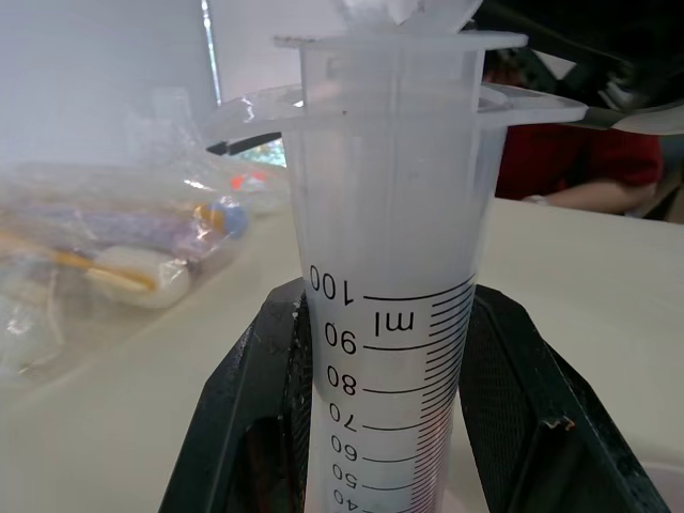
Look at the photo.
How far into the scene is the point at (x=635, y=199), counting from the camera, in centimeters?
About 84 centimeters
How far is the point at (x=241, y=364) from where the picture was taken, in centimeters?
About 7 centimeters
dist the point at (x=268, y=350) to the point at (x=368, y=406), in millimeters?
About 24 millimeters
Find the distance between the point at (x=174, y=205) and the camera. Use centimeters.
About 40 centimeters
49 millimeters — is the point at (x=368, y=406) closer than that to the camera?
Nope
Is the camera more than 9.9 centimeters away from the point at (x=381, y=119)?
Nope
